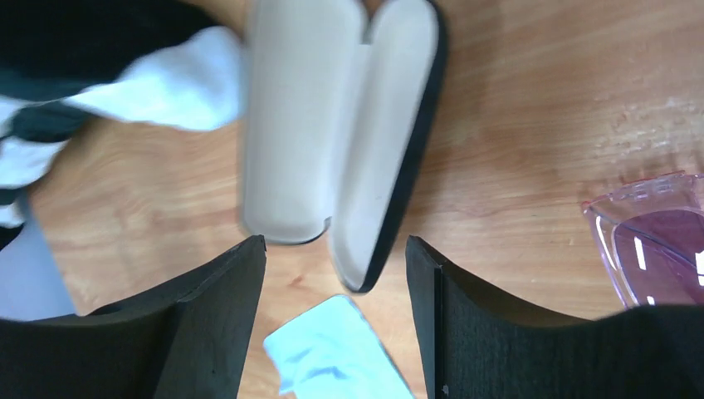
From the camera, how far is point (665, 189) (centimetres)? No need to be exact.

15 cm

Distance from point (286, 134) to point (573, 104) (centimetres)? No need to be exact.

15 cm

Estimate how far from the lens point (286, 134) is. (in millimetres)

217 mm

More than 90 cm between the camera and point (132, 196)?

nope

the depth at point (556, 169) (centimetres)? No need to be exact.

17 cm

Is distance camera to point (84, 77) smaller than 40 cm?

yep

